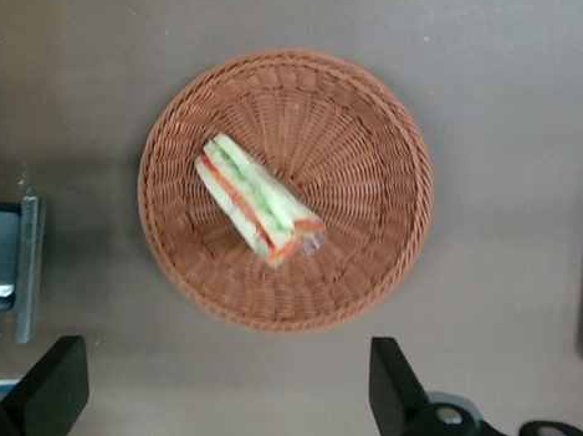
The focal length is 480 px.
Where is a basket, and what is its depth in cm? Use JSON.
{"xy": [312, 116], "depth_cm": 49.7}
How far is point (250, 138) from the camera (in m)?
0.506
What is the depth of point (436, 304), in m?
0.559
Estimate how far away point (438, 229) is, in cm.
53.7
